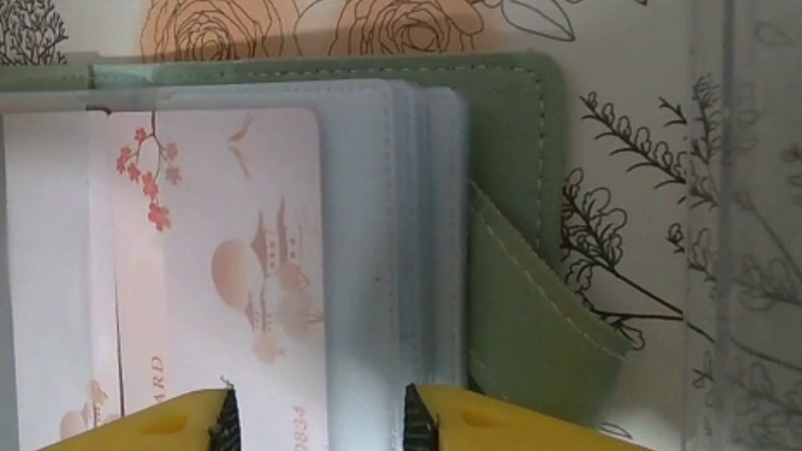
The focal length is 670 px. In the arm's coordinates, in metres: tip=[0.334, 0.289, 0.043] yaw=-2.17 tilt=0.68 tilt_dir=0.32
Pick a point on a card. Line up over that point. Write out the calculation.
Card: at (215, 195)
Spot straight below the gripper: (376, 380)
Gap right in the image ≈ -0.031 m
Gap up in the image ≈ 0.028 m
Image right, in the arm's axes = (cos(yaw), sin(yaw)) = (cos(-2.17), sin(-2.17)) = (-0.564, -0.826)
Image up, in the arm's axes = (-sin(yaw), cos(yaw)) = (0.826, -0.564)
Move = gap right · image right + gap up · image up = -0.031 · (-0.564, -0.826) + 0.028 · (0.826, -0.564) = (0.041, 0.010) m
New position = tip + move = (0.334, 0.289) + (0.041, 0.010) = (0.375, 0.299) m
Distance to move = √(0.041² + 0.010²) = 0.042 m
Already lined up (within 0.02 m)? 0.042 ≥ 0.02, so no
